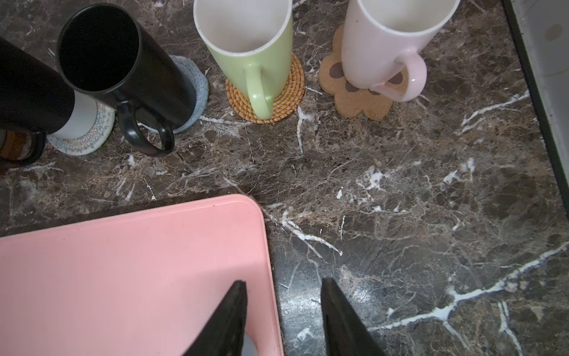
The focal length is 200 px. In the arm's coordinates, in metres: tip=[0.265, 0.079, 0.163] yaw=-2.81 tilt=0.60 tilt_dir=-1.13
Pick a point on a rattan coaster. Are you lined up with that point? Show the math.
Rattan coaster: pixel (287, 101)
Going straight down, the gripper lands at: (294, 238)
Gap right in the picture ≈ -0.009 m
Gap up in the picture ≈ 0.163 m
Picture right, in the arm's axes = (cos(yaw), sin(yaw)) = (cos(-2.81), sin(-2.81)) = (-0.946, -0.326)
Picture up, in the arm's axes = (-sin(yaw), cos(yaw)) = (0.326, -0.946)
Move = gap right × picture right + gap up × picture up = -0.009 × (-0.946, -0.326) + 0.163 × (0.326, -0.946) = (0.062, -0.151) m
Goal = tip + move = (0.265, 0.079) + (0.062, -0.151) = (0.327, -0.072) m
Length of the move = √(0.062² + (-0.151)²) = 0.163 m
Lined up (within 0.02 m)? 0.163 ≥ 0.02, so no
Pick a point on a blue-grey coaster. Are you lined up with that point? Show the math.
Blue-grey coaster: pixel (198, 76)
Going straight down, the gripper lands at: (294, 238)
Gap right in the picture ≈ -0.130 m
Gap up in the picture ≈ 0.199 m
Picture right, in the arm's axes = (cos(yaw), sin(yaw)) = (cos(-2.81), sin(-2.81)) = (-0.946, -0.326)
Picture up, in the arm's axes = (-sin(yaw), cos(yaw)) = (0.326, -0.946)
Move = gap right × picture right + gap up × picture up = -0.130 × (-0.946, -0.326) + 0.199 × (0.326, -0.946) = (0.188, -0.146) m
Goal = tip + move = (0.265, 0.079) + (0.188, -0.146) = (0.453, -0.067) m
Length of the move = √(0.188² + (-0.146)²) = 0.238 m
Lined up (within 0.02 m)? 0.238 ≥ 0.02, so no
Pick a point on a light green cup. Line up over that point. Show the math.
Light green cup: pixel (244, 28)
Going straight down, the gripper lands at: (294, 238)
Gap right in the picture ≈ -0.053 m
Gap up in the picture ≈ 0.214 m
Picture right, in the arm's axes = (cos(yaw), sin(yaw)) = (cos(-2.81), sin(-2.81)) = (-0.946, -0.326)
Picture up, in the arm's axes = (-sin(yaw), cos(yaw)) = (0.326, -0.946)
Move = gap right × picture right + gap up × picture up = -0.053 × (-0.946, -0.326) + 0.214 × (0.326, -0.946) = (0.120, -0.185) m
Goal = tip + move = (0.265, 0.079) + (0.120, -0.185) = (0.385, -0.106) m
Length of the move = √(0.120² + (-0.185)²) = 0.221 m
Lined up to begin with (within 0.02 m)? 0.221 ≥ 0.02, so no
